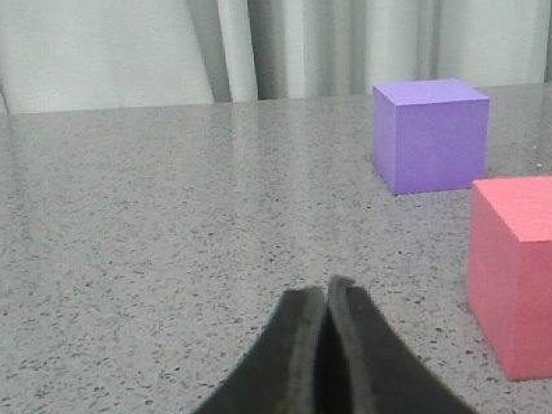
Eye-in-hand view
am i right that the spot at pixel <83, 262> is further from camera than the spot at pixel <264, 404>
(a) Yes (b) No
(a)
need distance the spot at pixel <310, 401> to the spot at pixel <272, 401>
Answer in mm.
9 mm
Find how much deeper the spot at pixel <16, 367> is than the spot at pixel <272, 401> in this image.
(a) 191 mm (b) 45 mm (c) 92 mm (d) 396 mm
(a)
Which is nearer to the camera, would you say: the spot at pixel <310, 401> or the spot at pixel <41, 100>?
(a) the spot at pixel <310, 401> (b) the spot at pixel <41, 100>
(a)
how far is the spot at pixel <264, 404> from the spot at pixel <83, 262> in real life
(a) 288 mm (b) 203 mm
(a)
